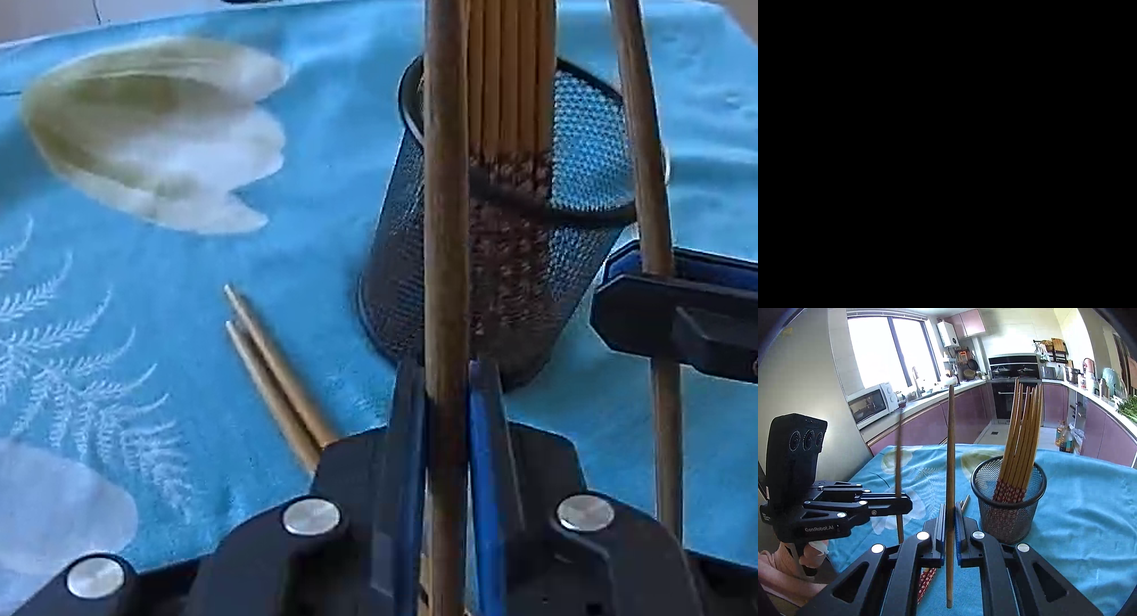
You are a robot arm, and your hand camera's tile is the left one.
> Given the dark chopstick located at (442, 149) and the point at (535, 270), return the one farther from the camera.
point at (535, 270)
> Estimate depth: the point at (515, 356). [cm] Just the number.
24.6
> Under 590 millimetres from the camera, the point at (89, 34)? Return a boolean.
true
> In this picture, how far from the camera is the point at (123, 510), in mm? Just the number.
203
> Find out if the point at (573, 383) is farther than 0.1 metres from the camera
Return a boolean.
true
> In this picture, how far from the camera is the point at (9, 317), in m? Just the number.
0.231
